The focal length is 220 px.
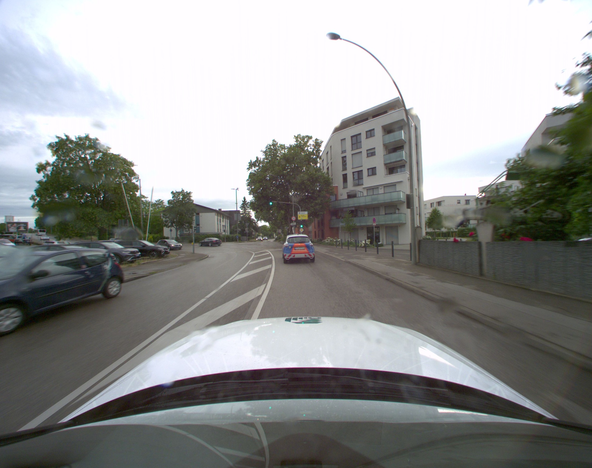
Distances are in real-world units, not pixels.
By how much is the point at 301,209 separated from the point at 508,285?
27.7 metres

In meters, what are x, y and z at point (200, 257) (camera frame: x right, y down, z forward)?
(-7.86, 1.97, 17.51)

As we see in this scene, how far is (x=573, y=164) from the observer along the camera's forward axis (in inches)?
223

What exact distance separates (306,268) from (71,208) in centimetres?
3333

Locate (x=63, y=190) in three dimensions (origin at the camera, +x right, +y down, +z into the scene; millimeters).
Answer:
(-28537, -4951, 26675)

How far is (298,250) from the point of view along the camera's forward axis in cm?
1131

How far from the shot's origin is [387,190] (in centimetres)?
3190

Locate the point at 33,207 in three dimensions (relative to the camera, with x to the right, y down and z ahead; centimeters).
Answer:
(-3536, -325, 2939)

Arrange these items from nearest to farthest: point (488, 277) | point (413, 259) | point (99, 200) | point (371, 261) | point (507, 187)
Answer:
point (488, 277) < point (507, 187) < point (413, 259) < point (371, 261) < point (99, 200)

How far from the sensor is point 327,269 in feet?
31.0

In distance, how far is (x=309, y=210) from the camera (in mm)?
31284

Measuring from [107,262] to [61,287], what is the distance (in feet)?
4.59

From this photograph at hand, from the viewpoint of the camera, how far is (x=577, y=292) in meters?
4.45

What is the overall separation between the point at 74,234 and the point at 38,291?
105ft

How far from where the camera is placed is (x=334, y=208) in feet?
115

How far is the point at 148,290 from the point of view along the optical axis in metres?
6.97

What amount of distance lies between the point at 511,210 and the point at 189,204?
57913mm

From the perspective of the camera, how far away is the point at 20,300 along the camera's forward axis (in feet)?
14.1

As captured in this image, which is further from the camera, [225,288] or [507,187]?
[507,187]

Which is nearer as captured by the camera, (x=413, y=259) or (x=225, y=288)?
(x=225, y=288)

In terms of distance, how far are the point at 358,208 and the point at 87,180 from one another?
39.7m

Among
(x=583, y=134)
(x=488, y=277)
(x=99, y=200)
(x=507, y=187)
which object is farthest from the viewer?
(x=99, y=200)
